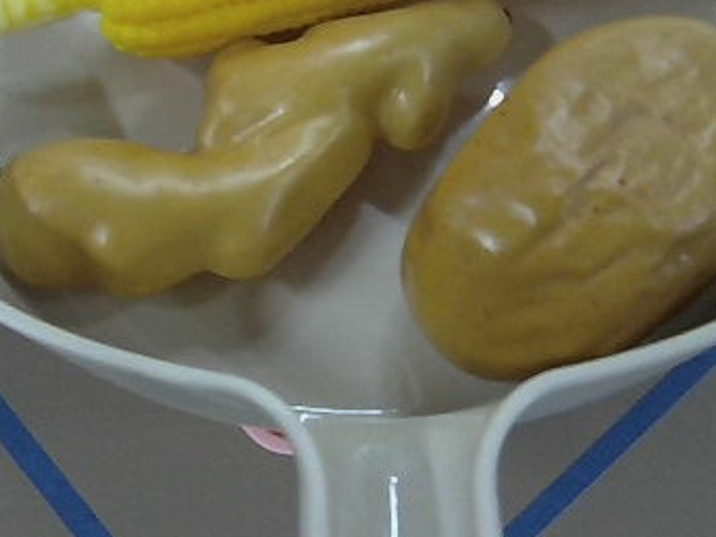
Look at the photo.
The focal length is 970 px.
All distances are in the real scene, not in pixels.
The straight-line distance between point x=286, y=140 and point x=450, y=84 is 0.040 m.
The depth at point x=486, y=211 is 0.182 m.
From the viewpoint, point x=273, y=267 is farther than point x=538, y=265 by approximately 0.038 m.
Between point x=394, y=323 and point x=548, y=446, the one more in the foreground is point x=394, y=323.
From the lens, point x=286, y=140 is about 0.200 m away.
